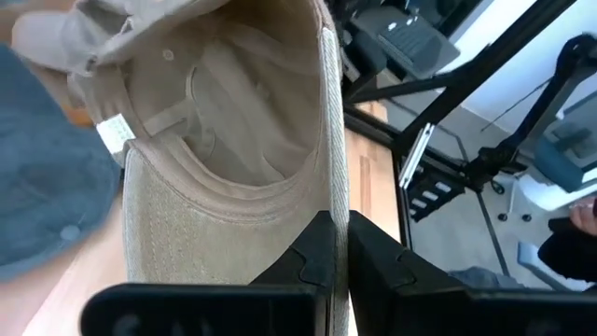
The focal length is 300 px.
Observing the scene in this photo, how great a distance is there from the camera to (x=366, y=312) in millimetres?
67

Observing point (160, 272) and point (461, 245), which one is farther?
point (461, 245)

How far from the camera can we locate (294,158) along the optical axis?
17.6 centimetres

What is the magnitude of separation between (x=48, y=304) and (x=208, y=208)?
0.822ft

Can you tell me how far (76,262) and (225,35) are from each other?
305 mm

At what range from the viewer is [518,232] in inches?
86.02

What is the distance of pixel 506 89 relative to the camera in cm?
279.9

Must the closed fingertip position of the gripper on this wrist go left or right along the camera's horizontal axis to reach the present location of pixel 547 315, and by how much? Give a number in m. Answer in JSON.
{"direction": "right", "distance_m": 0.019}

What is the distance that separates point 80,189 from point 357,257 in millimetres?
346

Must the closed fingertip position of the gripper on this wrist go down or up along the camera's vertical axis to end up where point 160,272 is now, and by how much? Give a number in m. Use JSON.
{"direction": "down", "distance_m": 0.038}

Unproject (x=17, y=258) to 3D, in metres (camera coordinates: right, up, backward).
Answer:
(-0.275, -0.084, -0.290)

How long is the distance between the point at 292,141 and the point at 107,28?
1.096 feet

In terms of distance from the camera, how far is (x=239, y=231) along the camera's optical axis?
0.555 feet

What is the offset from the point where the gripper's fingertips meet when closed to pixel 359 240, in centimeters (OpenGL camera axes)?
(0.5, 0.1, 3.1)

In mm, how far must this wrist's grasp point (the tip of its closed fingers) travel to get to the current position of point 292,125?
82

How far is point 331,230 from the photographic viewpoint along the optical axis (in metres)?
0.085

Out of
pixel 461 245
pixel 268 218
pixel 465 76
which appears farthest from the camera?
pixel 461 245

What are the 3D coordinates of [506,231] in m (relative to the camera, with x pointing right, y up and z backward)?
(1.465, -0.427, -2.129)

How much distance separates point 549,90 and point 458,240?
4.723 ft

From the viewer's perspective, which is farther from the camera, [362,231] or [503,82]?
[503,82]

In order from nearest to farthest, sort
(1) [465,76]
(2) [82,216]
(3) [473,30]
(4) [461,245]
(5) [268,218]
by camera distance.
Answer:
1. (5) [268,218]
2. (2) [82,216]
3. (1) [465,76]
4. (4) [461,245]
5. (3) [473,30]

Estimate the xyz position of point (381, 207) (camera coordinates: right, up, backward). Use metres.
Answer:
(0.165, -0.076, -0.626)

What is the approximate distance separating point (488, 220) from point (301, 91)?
235.9 centimetres

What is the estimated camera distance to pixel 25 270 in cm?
29.8

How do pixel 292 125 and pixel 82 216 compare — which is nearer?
pixel 292 125

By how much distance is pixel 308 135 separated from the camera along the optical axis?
173 mm

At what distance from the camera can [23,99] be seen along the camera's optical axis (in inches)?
11.44
